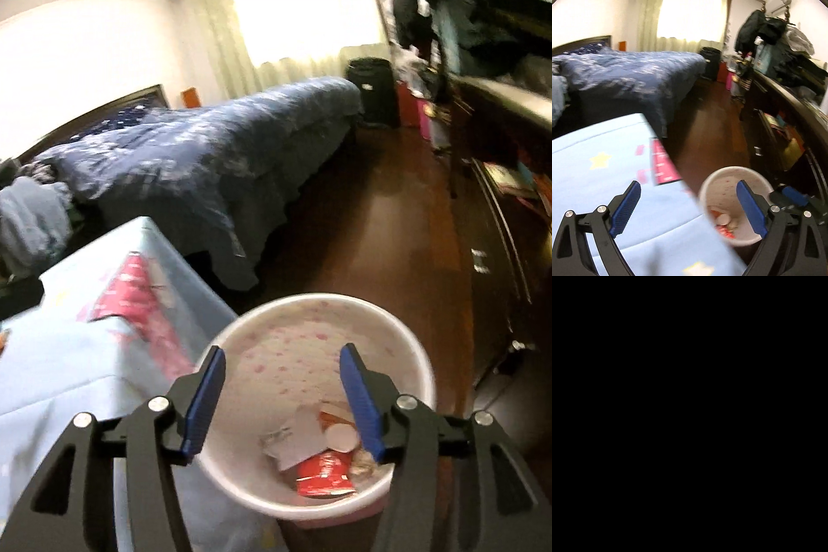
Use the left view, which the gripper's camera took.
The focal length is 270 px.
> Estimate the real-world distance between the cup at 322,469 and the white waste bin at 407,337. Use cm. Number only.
23
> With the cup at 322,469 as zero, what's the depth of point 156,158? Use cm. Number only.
28
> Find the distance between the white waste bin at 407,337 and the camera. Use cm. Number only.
22
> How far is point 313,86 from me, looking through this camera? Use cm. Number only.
101
